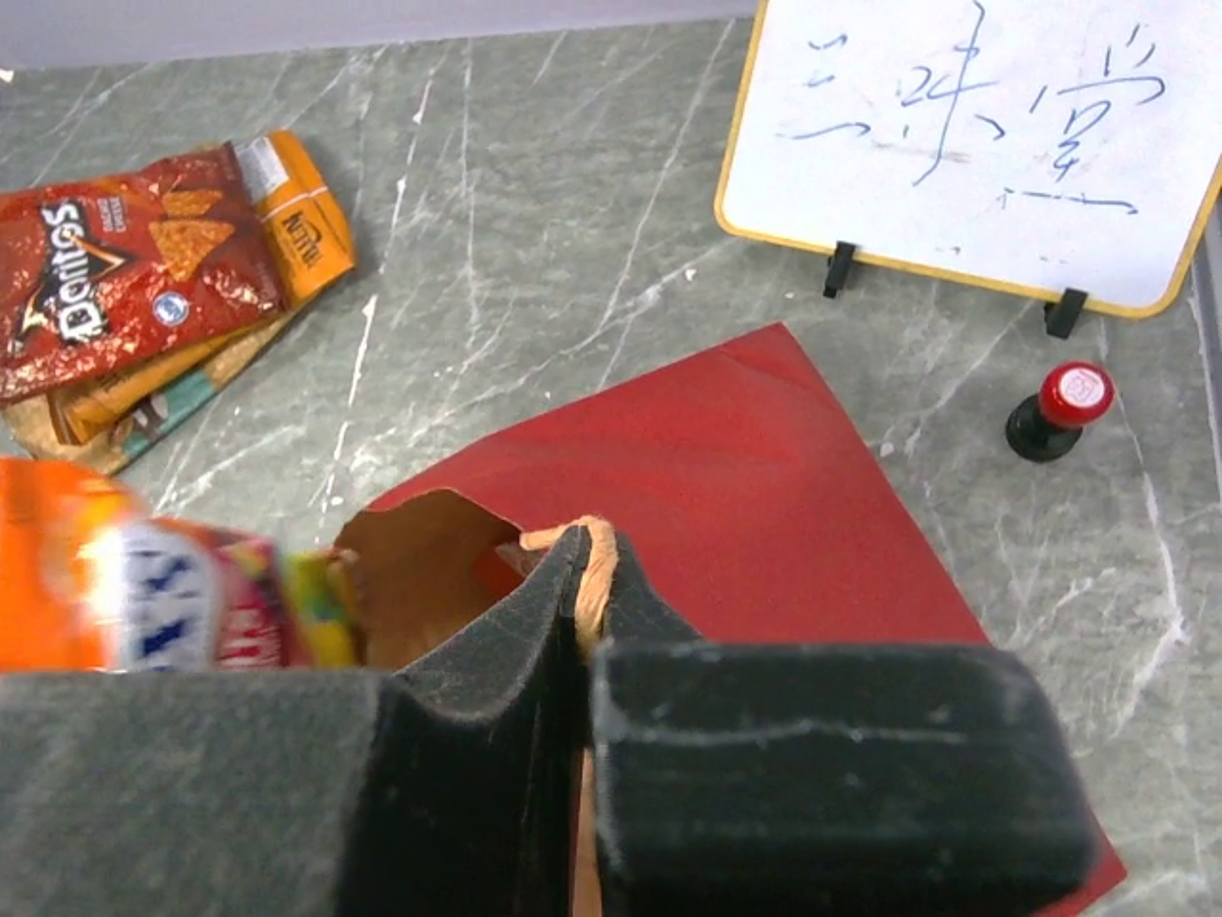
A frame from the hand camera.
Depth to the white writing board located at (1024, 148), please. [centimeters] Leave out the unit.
47.0
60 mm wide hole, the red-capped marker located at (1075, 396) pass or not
Yes
